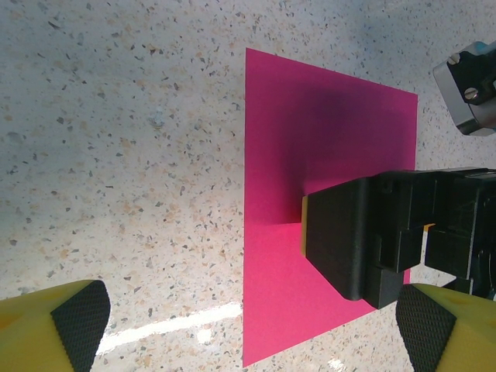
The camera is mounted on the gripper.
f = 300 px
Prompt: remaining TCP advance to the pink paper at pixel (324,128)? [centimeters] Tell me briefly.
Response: Approx. 13.9 centimeters.

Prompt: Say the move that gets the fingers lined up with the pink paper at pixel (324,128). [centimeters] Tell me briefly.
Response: 4.9 centimeters to the right and 1.3 centimeters up.

